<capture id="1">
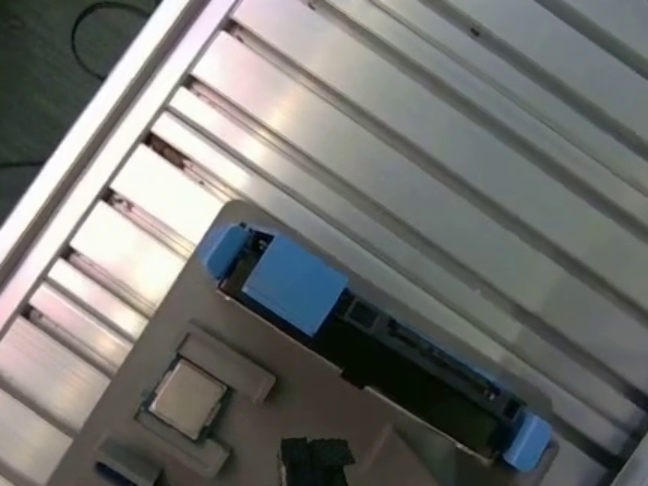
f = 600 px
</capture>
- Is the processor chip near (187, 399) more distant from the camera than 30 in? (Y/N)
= N
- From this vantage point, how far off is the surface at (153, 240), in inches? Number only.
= 13.1
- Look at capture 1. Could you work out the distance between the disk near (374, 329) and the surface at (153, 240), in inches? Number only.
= 7.3
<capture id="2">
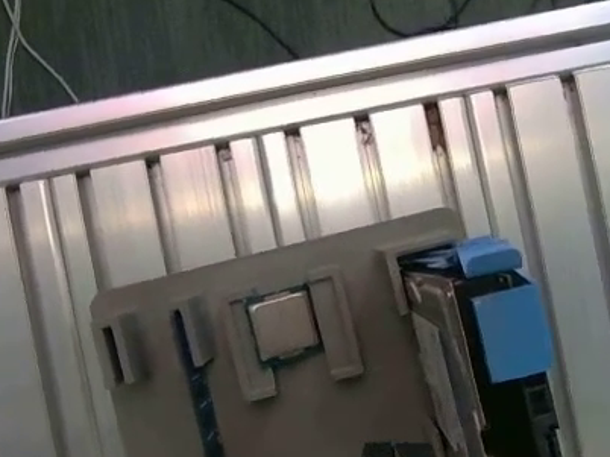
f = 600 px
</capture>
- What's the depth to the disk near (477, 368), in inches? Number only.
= 7.0
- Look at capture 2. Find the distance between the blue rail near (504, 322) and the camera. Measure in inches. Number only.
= 6.8
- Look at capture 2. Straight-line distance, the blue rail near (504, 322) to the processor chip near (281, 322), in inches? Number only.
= 6.4
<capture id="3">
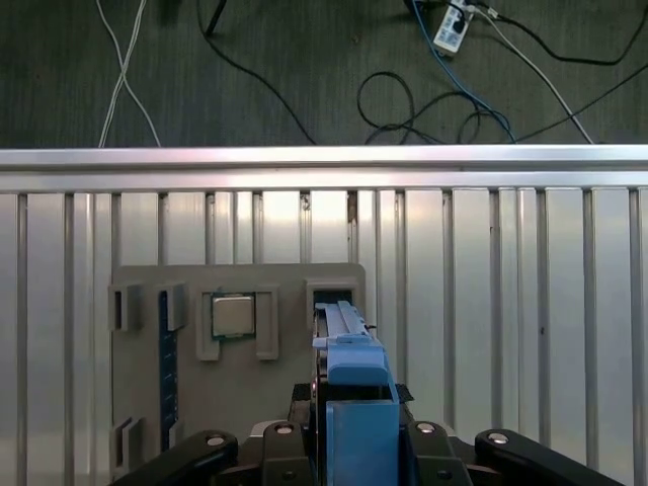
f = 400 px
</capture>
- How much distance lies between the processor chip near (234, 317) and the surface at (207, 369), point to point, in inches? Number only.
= 2.0
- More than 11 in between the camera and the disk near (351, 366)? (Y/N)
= N
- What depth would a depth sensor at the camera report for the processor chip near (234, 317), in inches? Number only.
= 12.6
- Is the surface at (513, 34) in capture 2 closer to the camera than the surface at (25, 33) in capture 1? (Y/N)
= Y
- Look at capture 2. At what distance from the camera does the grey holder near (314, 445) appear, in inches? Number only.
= 12.8
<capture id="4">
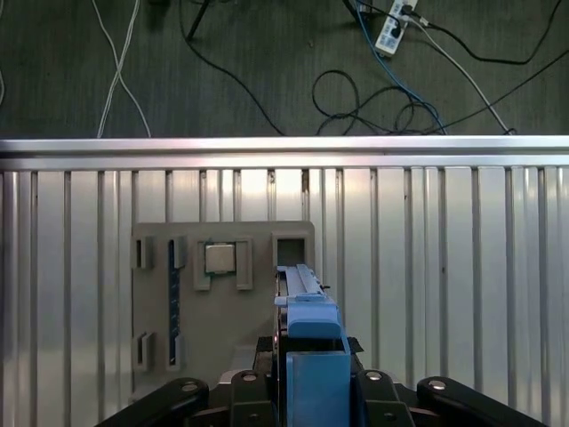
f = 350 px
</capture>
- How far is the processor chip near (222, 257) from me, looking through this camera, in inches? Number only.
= 15.5
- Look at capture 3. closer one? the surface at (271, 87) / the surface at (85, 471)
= surface at (85, 471)
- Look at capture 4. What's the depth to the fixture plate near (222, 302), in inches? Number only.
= 15.7
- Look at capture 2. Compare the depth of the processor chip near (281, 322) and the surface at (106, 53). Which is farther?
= surface at (106, 53)
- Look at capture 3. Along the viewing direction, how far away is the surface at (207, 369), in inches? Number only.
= 12.8
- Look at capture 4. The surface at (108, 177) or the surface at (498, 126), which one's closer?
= surface at (108, 177)
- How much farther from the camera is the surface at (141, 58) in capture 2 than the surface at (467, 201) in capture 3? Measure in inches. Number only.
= 34.7
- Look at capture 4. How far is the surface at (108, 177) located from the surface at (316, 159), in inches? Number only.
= 9.7
